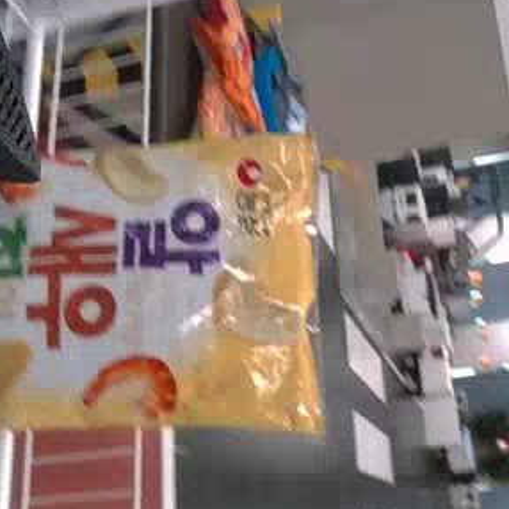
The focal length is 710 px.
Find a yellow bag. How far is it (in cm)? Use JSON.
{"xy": [136, 287], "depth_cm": 37.3}
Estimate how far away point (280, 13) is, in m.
1.950
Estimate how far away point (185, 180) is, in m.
0.396
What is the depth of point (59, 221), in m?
0.384
